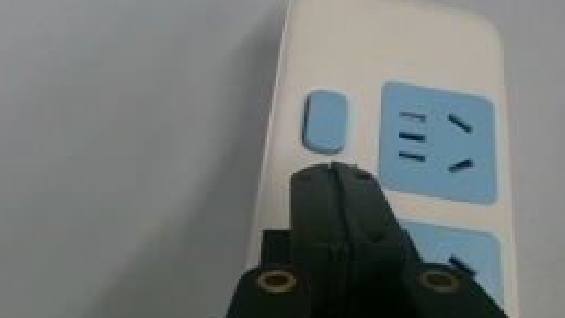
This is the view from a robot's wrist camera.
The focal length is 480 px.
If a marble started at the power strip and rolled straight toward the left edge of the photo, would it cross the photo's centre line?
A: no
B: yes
B: yes
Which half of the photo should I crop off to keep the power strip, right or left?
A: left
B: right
A: left
